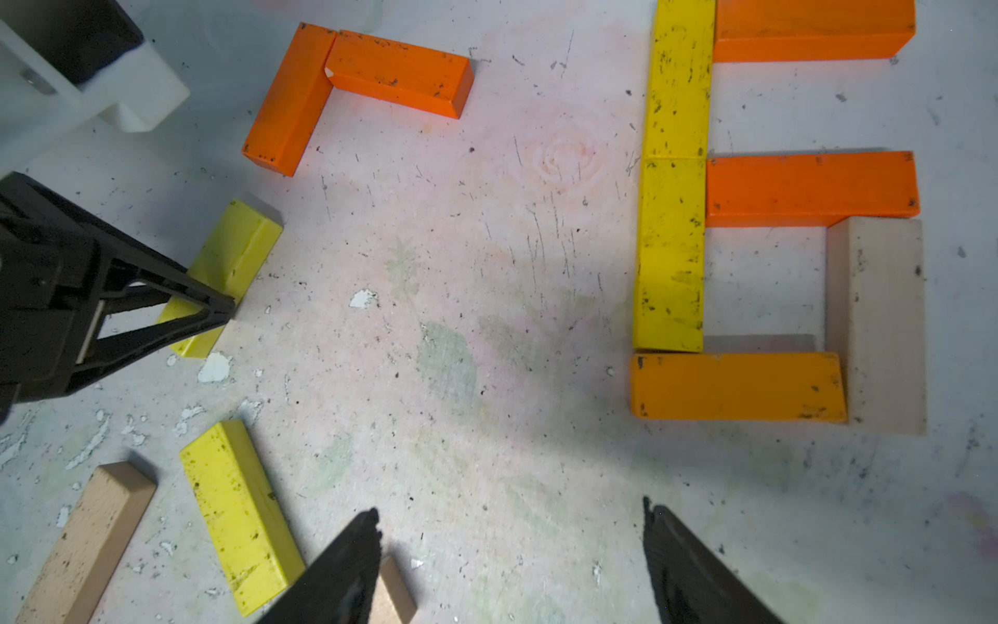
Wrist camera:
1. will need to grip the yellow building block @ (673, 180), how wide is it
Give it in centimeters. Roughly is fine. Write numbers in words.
three centimetres
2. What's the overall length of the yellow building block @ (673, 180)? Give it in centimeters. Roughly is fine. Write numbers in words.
nine centimetres
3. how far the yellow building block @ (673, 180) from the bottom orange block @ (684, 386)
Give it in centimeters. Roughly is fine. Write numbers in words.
nine centimetres
